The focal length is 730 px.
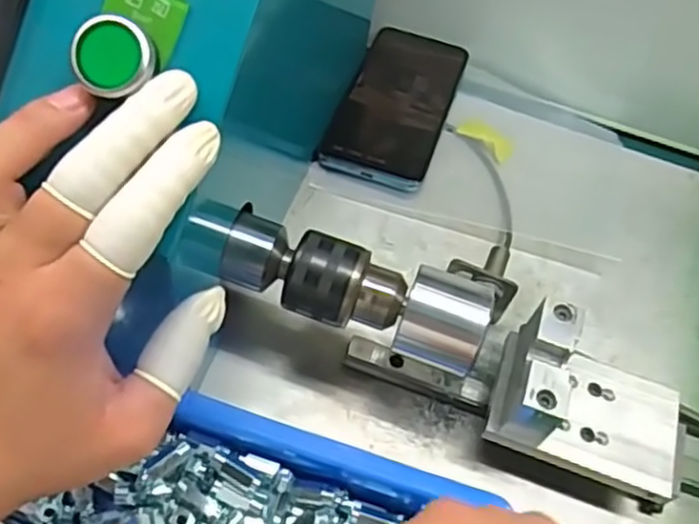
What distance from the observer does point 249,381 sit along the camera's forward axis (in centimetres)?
39.1

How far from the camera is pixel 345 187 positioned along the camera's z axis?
1.534ft

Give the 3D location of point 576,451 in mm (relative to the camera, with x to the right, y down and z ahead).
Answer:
(112, 94, 359)

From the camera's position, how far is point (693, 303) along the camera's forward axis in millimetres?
466

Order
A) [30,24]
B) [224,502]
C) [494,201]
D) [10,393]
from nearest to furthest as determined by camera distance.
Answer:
[10,393]
[30,24]
[224,502]
[494,201]

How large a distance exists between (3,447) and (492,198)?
12.97 inches

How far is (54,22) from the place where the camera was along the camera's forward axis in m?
0.270

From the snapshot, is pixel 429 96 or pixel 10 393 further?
pixel 429 96

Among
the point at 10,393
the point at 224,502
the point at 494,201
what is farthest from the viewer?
the point at 494,201

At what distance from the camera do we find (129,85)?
0.253 meters

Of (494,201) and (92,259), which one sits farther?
(494,201)

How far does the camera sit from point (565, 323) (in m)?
0.350

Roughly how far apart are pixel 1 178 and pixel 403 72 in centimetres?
34.5

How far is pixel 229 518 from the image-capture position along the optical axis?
35.8cm

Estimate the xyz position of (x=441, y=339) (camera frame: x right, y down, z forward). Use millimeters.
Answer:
(41, 35, 326)

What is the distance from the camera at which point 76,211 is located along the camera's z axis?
24.4cm

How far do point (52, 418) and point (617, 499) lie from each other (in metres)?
0.291

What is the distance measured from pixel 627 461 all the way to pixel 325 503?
0.496 ft

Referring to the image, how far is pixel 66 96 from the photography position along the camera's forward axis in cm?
25.6

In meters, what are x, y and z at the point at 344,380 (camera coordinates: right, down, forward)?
(-0.003, 0.066, 0.401)

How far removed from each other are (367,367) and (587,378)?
0.117 metres

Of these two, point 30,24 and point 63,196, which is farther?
point 30,24

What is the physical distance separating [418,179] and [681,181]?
206mm
